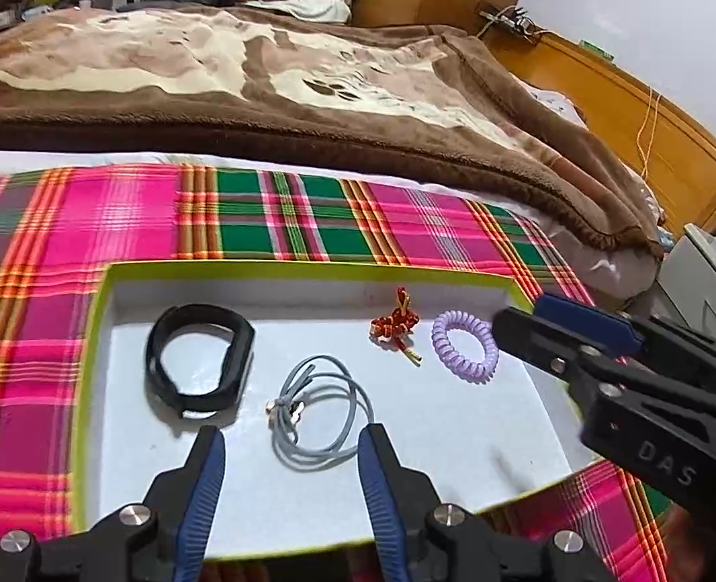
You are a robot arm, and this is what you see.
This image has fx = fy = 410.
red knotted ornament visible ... Yes
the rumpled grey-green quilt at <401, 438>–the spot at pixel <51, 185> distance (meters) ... No rumpled grey-green quilt in this image
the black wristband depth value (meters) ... 0.203
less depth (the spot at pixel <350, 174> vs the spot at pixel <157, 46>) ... spot at pixel <350, 174>
